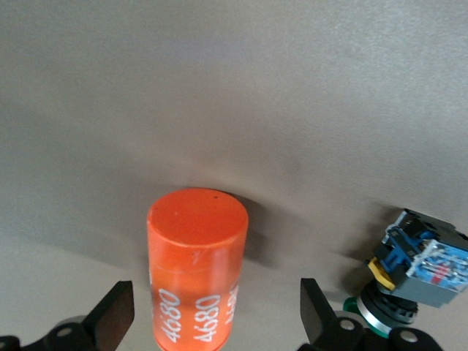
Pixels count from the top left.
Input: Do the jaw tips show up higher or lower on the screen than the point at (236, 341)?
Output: In the shot, the jaw tips appear higher than the point at (236, 341).
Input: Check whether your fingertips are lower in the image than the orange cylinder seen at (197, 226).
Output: Yes.
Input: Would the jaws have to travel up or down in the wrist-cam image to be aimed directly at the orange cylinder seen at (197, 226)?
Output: Up, toward the orange cylinder seen at (197, 226).
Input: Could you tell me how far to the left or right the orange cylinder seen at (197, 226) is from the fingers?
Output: Looks like 0.7 centimetres to the left.
